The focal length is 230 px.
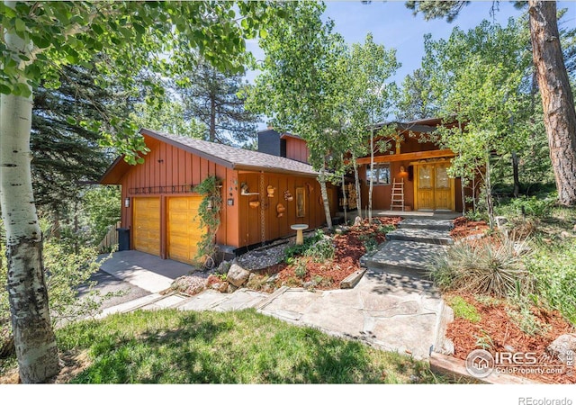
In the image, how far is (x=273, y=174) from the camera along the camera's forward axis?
23.9 ft

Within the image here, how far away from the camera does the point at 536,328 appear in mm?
2514

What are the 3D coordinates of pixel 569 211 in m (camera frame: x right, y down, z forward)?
(6.12, 0.21, 5.07)

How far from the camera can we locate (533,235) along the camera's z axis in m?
4.71

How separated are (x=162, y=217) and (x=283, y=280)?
17.5 feet

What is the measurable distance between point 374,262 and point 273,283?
2.24 metres

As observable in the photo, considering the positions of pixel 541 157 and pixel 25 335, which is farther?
pixel 541 157

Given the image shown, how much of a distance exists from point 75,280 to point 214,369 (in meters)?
2.30

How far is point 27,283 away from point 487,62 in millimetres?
15089

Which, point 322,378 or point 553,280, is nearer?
point 322,378

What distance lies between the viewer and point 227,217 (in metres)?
6.47

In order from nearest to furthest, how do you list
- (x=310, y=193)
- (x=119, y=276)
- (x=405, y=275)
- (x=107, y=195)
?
(x=405, y=275) < (x=119, y=276) < (x=310, y=193) < (x=107, y=195)

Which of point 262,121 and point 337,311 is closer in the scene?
point 337,311

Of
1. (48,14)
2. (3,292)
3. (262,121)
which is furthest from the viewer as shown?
(262,121)

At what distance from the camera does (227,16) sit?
238 centimetres

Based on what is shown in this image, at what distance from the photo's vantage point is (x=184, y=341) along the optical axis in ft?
9.21

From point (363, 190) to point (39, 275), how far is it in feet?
37.1

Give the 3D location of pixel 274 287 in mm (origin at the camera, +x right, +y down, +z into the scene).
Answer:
(-286, 1743, 4777)

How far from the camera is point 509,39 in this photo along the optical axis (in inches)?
394

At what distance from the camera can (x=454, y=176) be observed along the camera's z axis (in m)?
7.21

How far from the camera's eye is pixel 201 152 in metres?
6.05

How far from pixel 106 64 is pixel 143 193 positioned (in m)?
6.39

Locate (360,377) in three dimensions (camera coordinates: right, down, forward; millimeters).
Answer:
(670, 1619, 2156)
